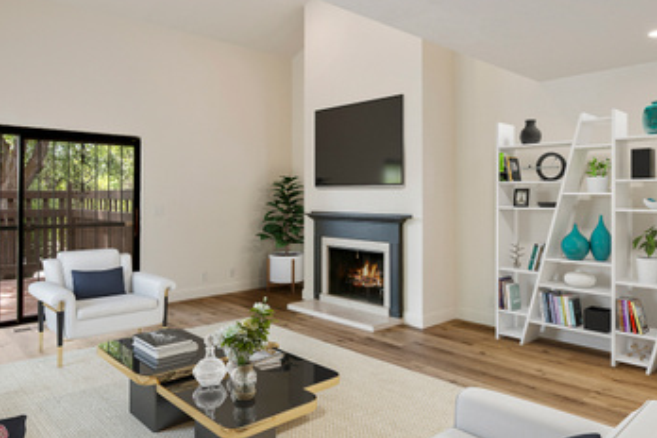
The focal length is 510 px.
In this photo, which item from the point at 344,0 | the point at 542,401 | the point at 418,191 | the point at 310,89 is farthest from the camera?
the point at 310,89

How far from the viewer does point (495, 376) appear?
365 cm

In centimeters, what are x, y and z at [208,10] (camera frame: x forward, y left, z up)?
(567, 137, 240)

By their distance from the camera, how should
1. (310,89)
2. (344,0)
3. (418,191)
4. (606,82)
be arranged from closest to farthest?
(344,0) → (606,82) → (418,191) → (310,89)

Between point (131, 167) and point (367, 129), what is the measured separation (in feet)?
8.90

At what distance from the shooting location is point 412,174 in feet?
16.3

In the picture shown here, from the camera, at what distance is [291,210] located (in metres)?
6.82

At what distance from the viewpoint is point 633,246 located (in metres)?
3.97

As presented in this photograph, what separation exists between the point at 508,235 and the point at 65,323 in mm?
3847

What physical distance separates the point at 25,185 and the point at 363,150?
136 inches

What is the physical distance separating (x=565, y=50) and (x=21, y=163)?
4982mm

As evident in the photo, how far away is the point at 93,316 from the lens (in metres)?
3.91

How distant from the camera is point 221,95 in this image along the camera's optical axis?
252 inches

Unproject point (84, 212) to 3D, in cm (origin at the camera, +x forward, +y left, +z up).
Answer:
(546, 264, 9)

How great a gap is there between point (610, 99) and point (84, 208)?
5234 mm

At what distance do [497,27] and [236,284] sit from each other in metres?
4.75

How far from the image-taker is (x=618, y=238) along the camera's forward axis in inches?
153

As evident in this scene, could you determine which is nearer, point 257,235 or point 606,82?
point 606,82

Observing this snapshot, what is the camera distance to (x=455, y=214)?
17.2 feet

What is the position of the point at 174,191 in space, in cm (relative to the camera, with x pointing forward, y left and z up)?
(605, 184, 34)

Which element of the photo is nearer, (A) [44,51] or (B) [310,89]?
(A) [44,51]

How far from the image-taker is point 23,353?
4.13 metres

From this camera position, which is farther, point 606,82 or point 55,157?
point 55,157
